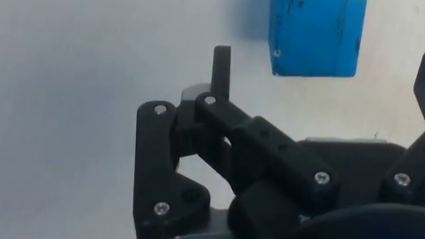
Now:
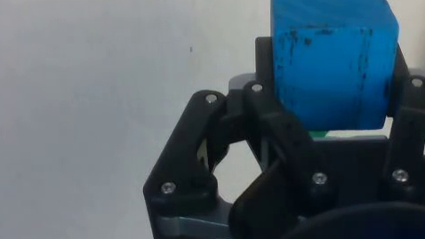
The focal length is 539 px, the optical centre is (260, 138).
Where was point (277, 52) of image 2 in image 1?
moved
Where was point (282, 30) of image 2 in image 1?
moved
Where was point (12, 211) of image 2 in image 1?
out of view
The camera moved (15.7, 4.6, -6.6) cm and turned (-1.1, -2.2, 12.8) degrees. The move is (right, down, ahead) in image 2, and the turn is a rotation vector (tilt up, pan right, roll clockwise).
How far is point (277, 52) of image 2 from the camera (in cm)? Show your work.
Match in image 1: it moved, so can't triangulate
Depth by eye ≈ 18.1 cm
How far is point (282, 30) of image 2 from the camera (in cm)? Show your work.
Match in image 1: it moved, so can't triangulate
Depth by eye ≈ 17.7 cm
